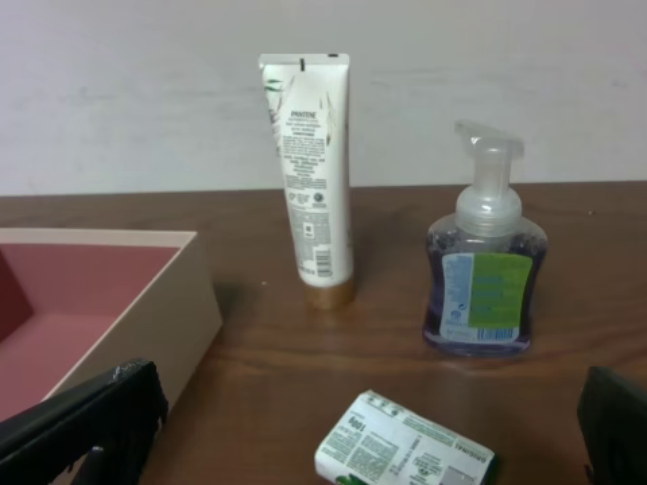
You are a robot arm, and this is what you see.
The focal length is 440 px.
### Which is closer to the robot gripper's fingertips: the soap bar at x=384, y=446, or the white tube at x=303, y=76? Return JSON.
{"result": "soap bar"}

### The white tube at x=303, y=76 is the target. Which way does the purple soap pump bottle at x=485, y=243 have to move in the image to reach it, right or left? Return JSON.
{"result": "left"}

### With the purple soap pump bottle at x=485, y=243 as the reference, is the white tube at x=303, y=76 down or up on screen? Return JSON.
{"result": "up"}

